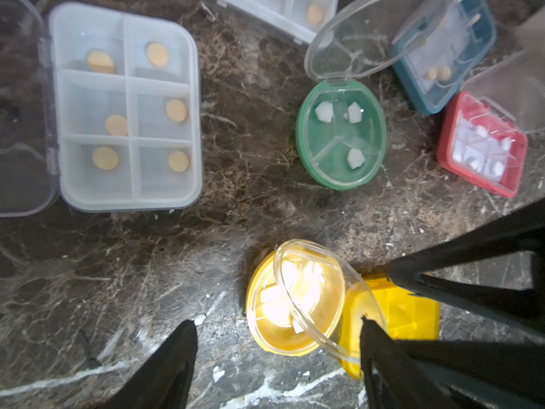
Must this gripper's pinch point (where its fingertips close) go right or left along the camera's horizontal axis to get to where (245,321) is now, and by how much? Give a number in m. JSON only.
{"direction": "left", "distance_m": 0.021}

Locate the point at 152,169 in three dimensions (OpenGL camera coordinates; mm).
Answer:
(-70, 19, -136)

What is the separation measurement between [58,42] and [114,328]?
0.471ft

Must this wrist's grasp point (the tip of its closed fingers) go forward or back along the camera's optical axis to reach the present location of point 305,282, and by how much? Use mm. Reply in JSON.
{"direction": "forward", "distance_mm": 73}

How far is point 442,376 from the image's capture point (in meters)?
0.077

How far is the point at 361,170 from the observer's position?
0.174 metres

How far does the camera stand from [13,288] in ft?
0.400

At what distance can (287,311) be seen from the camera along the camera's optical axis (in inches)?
6.60

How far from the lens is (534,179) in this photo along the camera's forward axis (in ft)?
0.908

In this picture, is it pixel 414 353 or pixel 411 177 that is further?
pixel 411 177

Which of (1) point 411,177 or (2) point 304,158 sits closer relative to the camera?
(2) point 304,158

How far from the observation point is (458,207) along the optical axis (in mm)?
234

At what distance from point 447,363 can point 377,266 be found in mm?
130

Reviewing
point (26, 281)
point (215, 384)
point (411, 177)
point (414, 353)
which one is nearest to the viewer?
point (414, 353)

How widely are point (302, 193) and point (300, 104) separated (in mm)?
62

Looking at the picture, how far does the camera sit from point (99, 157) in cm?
12.4

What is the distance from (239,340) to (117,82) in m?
0.165

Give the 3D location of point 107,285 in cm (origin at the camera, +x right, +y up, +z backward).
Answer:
(-9.6, -4.4, -13.6)

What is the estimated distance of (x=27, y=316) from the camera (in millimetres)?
125

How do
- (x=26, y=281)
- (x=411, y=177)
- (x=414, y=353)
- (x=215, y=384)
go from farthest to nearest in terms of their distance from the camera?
(x=411, y=177)
(x=215, y=384)
(x=26, y=281)
(x=414, y=353)

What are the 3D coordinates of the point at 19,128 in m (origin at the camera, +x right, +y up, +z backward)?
(-0.128, 0.036, -0.119)

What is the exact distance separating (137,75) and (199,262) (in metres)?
0.109

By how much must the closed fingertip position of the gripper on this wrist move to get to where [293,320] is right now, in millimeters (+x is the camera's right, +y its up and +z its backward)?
(13, -30, -74)

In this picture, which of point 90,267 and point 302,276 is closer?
point 90,267

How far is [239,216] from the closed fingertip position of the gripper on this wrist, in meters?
0.080

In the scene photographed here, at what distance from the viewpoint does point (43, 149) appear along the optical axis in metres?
0.123

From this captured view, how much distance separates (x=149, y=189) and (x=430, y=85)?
23.7 centimetres
